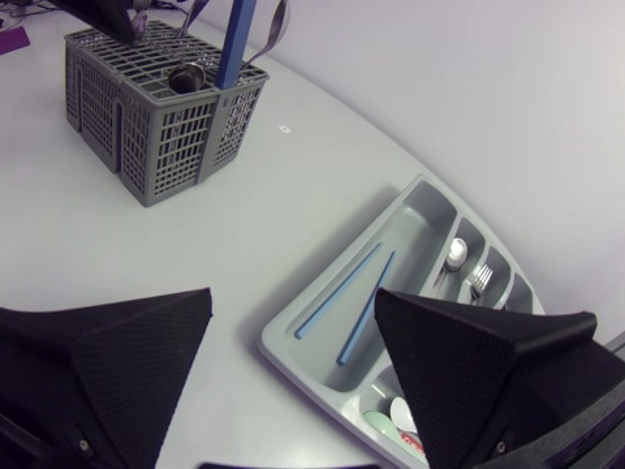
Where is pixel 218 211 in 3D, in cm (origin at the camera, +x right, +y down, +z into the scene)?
(-9.7, -2.3, 29.4)

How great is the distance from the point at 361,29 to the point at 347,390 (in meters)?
0.678

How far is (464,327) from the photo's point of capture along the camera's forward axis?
2.26 inches

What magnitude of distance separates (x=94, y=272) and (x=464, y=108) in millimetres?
668

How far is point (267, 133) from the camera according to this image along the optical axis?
42.6 centimetres

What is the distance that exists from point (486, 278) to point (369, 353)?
284 millimetres

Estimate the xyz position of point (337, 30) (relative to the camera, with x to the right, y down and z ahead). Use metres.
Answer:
(0.066, -0.474, 0.572)

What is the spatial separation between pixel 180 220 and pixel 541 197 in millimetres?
683

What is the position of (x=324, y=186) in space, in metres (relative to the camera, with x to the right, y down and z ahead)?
(0.017, -0.065, 0.400)

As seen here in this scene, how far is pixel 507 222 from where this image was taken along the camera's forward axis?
0.579 meters

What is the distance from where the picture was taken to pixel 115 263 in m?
0.208

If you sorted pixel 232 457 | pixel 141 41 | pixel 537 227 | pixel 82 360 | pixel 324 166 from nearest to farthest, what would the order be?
pixel 82 360 < pixel 232 457 < pixel 141 41 < pixel 324 166 < pixel 537 227

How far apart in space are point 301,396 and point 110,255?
19.8 cm

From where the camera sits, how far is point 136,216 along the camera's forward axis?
9.62 inches

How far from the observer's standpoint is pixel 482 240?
1.319ft

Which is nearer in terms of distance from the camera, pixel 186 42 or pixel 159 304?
pixel 159 304

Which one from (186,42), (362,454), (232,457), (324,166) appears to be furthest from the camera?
(324,166)

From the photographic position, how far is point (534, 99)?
16.81 inches

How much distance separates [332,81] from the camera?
646 millimetres

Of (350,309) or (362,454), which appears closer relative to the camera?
(362,454)

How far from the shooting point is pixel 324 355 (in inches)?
9.60

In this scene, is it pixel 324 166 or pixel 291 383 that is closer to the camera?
pixel 291 383

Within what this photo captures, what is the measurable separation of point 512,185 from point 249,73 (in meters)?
0.579
